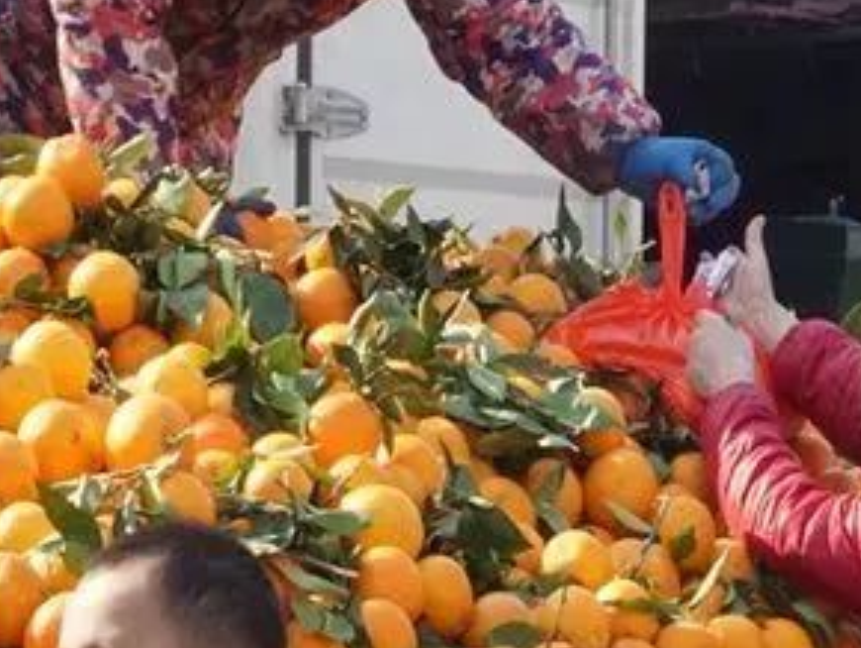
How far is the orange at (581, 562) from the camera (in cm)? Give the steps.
Endpoints: (539, 562), (614, 562)
Real size ~ 9.8 cm
Size in pixels = 614 - 539 = 75 px
Focal length ~ 3580 px
Distance = focal length * real size / size in pixels = 3580 * 9.8 / 75 = 467.8 cm
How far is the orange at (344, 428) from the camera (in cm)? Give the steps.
Endpoints: (306, 435), (380, 414)
Real size ~ 10.0 cm
Size in pixels = sqrt((380 - 306)**2 + (435 - 414)**2) = 77 px
Distance = focal length * real size / size in pixels = 3580 * 10.0 / 77 = 464.9 cm
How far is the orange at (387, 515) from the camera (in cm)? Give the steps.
Endpoints: (339, 507), (420, 507)
Real size ~ 10.0 cm
Size in pixels = 420 - 339 = 81 px
Distance = focal length * real size / size in pixels = 3580 * 10.0 / 81 = 442.0 cm
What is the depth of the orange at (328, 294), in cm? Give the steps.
Endpoints: (294, 304), (354, 289)
Real size ~ 8.8 cm
Size in pixels = sqrt((354 - 294)**2 + (304 - 289)**2) = 62 px
Distance = focal length * real size / size in pixels = 3580 * 8.8 / 62 = 508.1 cm
